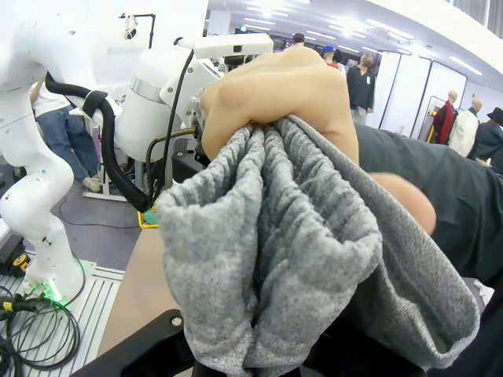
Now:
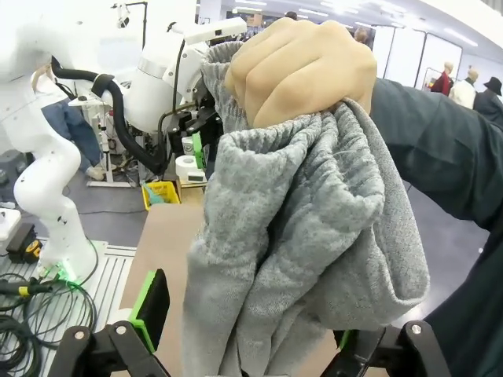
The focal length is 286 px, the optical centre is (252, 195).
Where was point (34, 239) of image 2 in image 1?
[22, 252]
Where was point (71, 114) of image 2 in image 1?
[71, 122]
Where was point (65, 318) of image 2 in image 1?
[48, 338]
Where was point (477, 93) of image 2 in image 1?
[480, 123]
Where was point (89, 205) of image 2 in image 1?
[83, 216]
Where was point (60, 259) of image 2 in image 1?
[45, 278]
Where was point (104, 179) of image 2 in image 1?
[101, 191]
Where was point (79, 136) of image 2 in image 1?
[78, 145]
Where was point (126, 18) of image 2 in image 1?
[133, 29]
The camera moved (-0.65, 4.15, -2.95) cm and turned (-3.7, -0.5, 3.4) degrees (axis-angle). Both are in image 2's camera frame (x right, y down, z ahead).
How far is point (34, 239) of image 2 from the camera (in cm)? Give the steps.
In image 1: (22, 252)
Lens distortion: too large to triangulate
Estimated depth ≈ 81.5 cm
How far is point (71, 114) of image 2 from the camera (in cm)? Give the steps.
In image 1: (71, 122)
Lens distortion: too large to triangulate
Estimated depth ≈ 223.8 cm
